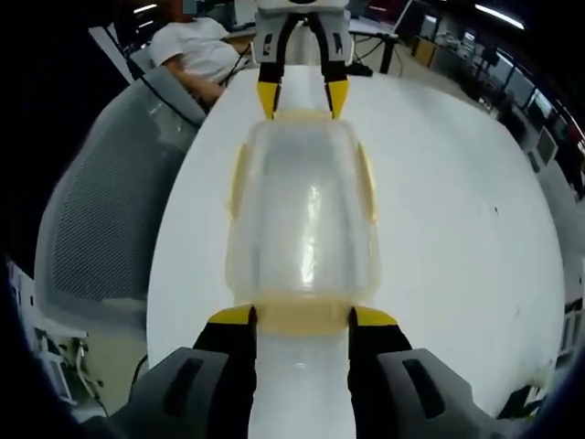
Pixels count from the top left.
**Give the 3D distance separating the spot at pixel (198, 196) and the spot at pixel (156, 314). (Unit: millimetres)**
172 mm.

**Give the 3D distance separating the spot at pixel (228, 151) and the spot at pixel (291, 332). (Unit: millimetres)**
270 mm.

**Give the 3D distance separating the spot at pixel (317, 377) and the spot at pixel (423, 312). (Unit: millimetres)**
138 mm.

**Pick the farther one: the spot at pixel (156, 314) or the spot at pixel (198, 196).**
The spot at pixel (198, 196).

